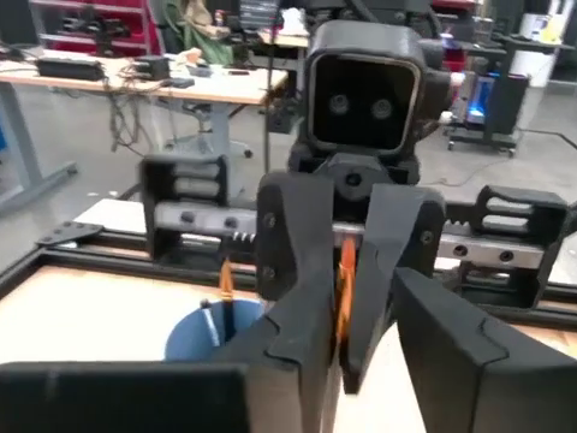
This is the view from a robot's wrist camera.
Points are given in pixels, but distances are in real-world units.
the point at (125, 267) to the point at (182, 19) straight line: 2.581 meters
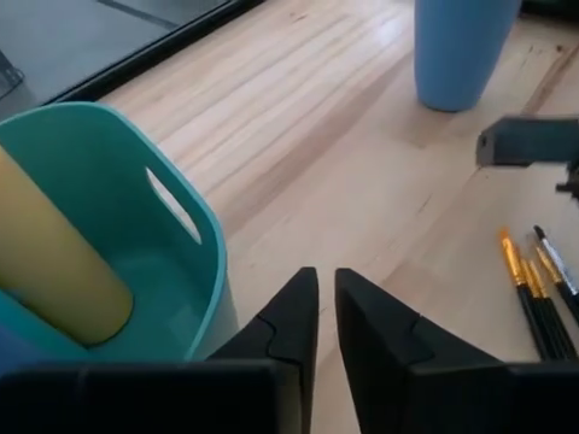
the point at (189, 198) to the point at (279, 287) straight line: 0.123 meters
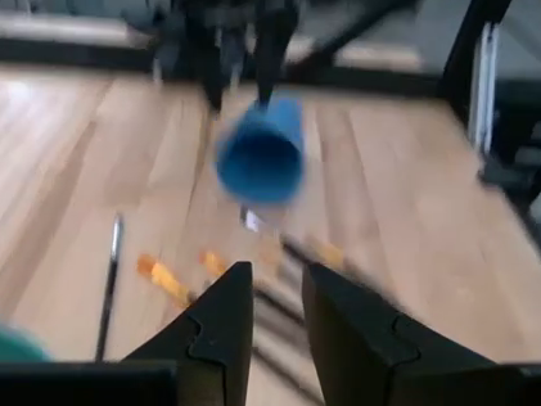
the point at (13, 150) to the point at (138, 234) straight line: 0.192 meters
